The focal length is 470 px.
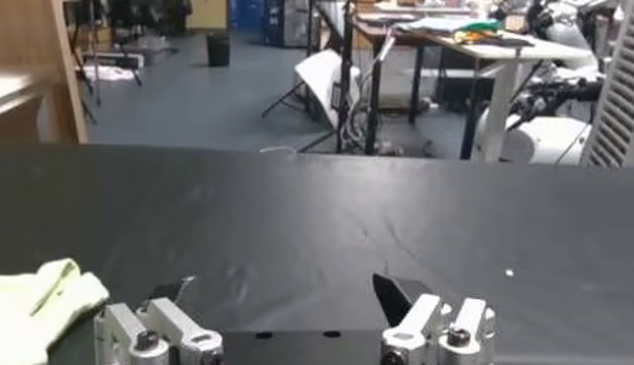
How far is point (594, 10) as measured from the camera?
238.9 cm

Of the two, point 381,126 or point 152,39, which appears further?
point 152,39

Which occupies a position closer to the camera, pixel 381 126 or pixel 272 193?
pixel 272 193

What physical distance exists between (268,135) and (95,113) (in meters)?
1.43

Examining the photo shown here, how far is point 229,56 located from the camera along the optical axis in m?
5.37

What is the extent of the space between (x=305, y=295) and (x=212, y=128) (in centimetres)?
298.9

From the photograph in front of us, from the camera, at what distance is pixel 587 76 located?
1.45 metres

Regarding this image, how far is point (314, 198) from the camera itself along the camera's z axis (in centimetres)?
53.4

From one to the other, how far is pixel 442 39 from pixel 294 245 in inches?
57.09

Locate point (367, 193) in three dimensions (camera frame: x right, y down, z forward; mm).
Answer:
(55, 13, 552)

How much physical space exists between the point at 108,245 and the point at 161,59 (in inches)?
217.91

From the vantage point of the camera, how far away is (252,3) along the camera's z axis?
23.674 ft

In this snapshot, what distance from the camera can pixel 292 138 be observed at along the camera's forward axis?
3.10 meters

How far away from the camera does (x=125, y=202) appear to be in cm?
50.6

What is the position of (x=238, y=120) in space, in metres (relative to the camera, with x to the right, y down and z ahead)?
(-0.588, -0.454, 3.430)

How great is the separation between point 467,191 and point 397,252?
16.7 centimetres

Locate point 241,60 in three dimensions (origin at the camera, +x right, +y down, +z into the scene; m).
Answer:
(-0.911, -1.443, 5.500)

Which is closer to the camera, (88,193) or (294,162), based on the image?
(88,193)

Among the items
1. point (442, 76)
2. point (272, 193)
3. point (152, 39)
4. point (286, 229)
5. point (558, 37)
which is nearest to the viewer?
point (286, 229)

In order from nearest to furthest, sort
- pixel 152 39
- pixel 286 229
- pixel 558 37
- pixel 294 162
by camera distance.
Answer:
pixel 286 229 → pixel 294 162 → pixel 558 37 → pixel 152 39

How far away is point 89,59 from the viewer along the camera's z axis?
4.75m

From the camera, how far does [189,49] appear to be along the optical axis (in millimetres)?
6088

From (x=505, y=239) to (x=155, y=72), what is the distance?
4.90 meters
